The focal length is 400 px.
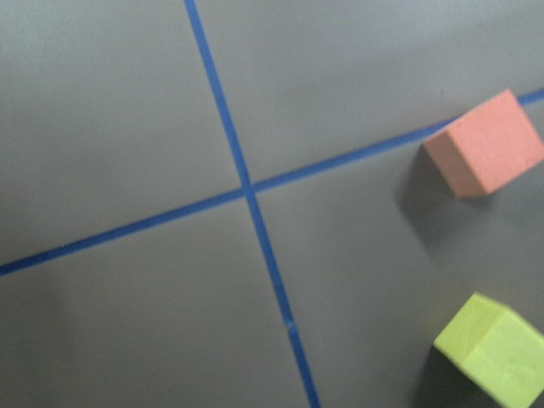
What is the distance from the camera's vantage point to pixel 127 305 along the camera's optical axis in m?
0.379

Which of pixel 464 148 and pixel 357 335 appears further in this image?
pixel 357 335

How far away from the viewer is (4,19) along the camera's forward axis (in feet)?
1.279

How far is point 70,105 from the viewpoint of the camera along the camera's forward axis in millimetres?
385

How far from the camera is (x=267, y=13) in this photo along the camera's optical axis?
0.382m

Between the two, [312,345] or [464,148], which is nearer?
[464,148]

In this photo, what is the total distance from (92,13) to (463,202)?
0.403 meters

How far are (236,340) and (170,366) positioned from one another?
0.068 meters

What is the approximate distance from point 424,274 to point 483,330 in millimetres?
68

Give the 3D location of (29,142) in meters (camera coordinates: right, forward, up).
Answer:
(-0.238, 0.386, 0.063)

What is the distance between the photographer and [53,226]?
0.384 m

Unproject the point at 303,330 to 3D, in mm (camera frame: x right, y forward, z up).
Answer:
(29, 373, -117)

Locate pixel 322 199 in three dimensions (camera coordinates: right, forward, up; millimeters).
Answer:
(48, 376, 7)

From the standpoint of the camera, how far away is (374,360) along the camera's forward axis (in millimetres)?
370

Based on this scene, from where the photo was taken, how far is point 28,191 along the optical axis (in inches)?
15.17

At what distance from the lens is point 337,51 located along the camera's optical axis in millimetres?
379

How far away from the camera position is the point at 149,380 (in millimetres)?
376

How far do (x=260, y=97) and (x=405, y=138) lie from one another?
0.471 ft

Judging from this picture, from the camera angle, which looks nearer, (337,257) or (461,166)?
(461,166)

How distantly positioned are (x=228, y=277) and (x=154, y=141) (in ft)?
0.489

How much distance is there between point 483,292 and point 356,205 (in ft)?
0.468
